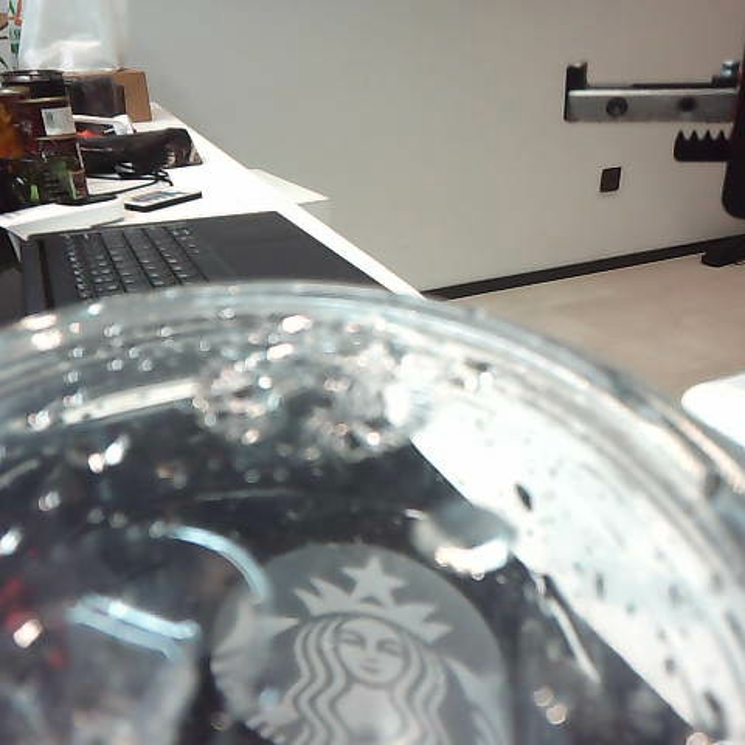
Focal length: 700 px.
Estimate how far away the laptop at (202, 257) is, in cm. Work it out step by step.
True span ~ 22.1 cm
Endpoints: (24, 272), (326, 248)
Span in pixels = sqrt((326 - 24)**2 + (272 - 248)**2) = 303 px
Distance from the camera = focal length * true span / span in pixels = 700 * 22.1 / 303 = 51.1 cm
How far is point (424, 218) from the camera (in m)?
2.281
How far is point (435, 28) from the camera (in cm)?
202.9
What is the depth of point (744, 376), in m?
0.387
